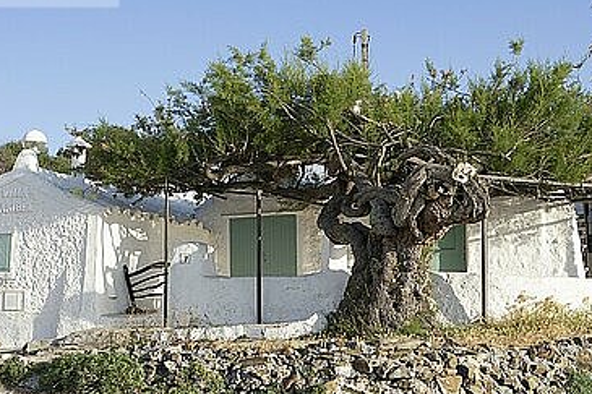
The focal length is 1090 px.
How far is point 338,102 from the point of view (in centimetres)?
1762

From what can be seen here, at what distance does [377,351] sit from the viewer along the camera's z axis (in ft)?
53.0

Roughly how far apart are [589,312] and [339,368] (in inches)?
251

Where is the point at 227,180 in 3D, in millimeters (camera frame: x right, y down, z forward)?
(-1281, -305, 20746)

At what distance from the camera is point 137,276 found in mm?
21407

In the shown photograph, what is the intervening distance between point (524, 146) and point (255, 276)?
5.85 m

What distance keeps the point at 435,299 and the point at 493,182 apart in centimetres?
236

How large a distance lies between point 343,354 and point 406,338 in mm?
1566

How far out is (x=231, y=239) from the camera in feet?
74.0

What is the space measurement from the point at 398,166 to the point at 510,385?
4.32 metres

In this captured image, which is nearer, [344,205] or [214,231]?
[344,205]

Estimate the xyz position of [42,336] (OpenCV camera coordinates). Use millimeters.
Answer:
(-4767, 2635, 20930)

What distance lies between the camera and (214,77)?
18378 millimetres

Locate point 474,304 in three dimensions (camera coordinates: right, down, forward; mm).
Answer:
(3139, 1885, 19087)

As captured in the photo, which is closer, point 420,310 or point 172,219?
point 420,310

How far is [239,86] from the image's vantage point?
18.0 meters

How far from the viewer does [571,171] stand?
19048 mm

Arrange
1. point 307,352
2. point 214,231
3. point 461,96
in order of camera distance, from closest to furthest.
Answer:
point 307,352
point 461,96
point 214,231

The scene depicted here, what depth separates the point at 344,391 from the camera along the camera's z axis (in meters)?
15.3

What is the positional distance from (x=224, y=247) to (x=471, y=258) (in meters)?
5.11

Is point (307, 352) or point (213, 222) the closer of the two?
point (307, 352)

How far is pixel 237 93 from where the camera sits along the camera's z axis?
18.1 meters

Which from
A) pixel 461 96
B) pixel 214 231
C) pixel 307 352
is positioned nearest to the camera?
pixel 307 352
